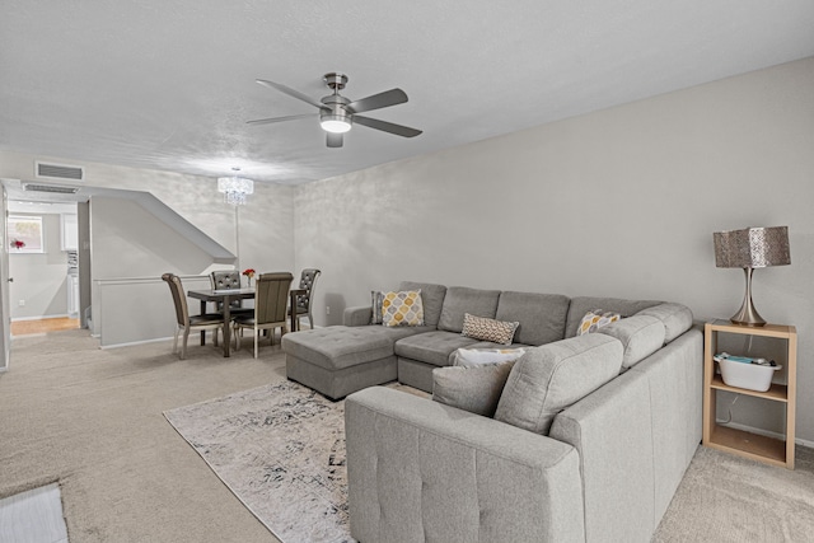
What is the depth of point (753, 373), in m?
2.414
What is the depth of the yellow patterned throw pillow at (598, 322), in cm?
294.8
